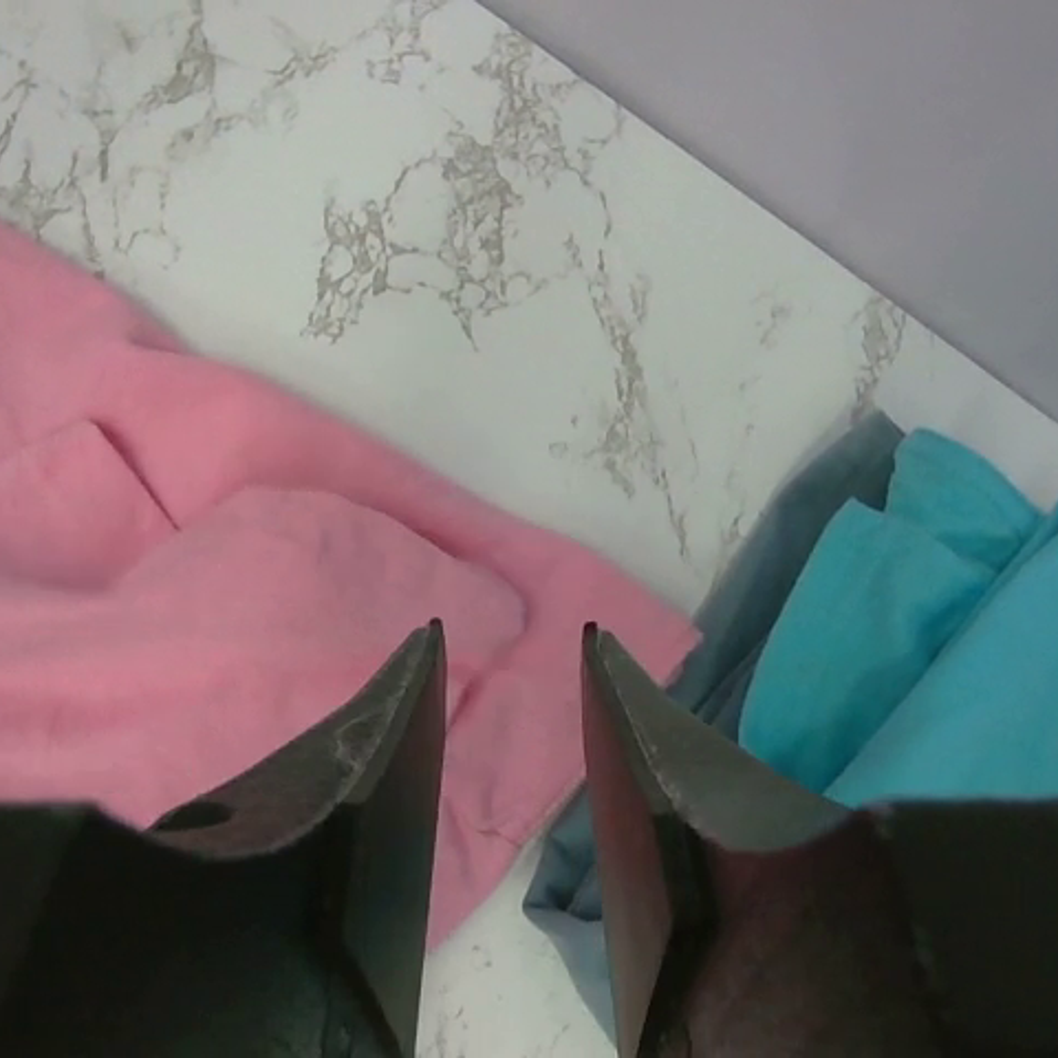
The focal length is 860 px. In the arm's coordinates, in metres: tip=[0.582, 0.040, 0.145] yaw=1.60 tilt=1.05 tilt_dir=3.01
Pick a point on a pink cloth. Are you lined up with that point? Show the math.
Pink cloth: pixel (113, 563)
Spot straight below the gripper: (408, 660)
Offset right in the image ≈ -0.087 m
Offset up in the image ≈ 0.029 m
Image right, in the arm's axes = (cos(yaw), sin(yaw)) = (cos(1.60), sin(1.60)) = (-0.029, 1.000)
Image up, in the arm's axes = (-sin(yaw), cos(yaw)) = (-1.000, -0.029)
Move = offset right × image right + offset up × image up = -0.087 × (-0.029, 1.000) + 0.029 × (-1.000, -0.029) = (-0.026, -0.088) m
Target = tip + move = (0.582, 0.040) + (-0.026, -0.088) = (0.556, -0.048) m
Length of the move = √((-0.026)² + (-0.088)²) = 0.092 m
Lined up (within 0.02 m)? 0.092 ≥ 0.02, so no
